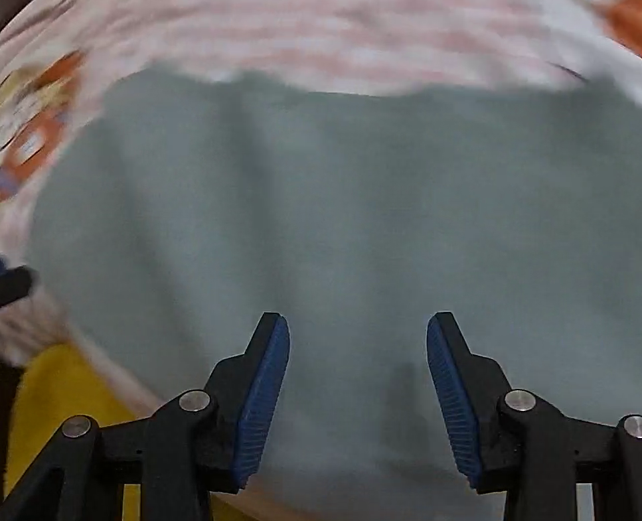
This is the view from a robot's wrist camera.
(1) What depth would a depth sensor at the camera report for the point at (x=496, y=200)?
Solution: 172 millimeters
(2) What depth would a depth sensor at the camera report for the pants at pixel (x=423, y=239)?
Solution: 176 millimeters
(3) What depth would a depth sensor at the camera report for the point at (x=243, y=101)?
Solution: 232 millimeters
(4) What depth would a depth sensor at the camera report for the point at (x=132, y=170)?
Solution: 250 millimeters
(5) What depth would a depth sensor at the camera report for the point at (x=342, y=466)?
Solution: 155 millimeters
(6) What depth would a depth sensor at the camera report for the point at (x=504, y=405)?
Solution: 75 millimeters
